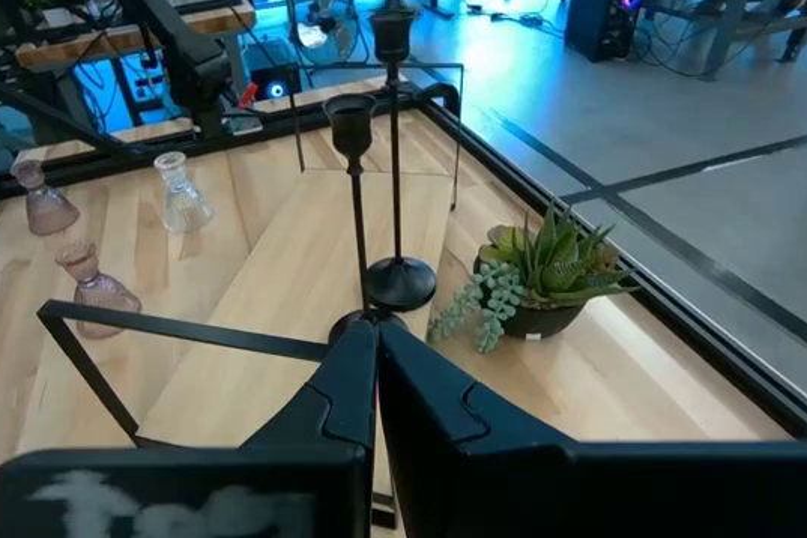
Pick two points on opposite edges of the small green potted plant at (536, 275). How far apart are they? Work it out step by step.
Actual span ≈ 14.8 cm
Edges: (445, 308), (613, 249)
Span in pixels = √((613 - 445)² + (308 - 249)²) = 178 px
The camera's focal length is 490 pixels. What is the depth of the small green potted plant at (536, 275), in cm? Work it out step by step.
Distance = focal length · actual span / span in pixels = 490 · 14.8 / 178 = 40.7 cm
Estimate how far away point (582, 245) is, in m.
0.382
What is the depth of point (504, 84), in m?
3.051
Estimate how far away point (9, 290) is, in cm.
58.7
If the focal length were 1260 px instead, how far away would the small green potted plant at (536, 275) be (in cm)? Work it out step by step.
Distance = focal length · actual span / span in pixels = 1260 · 14.8 / 178 = 104.8 cm
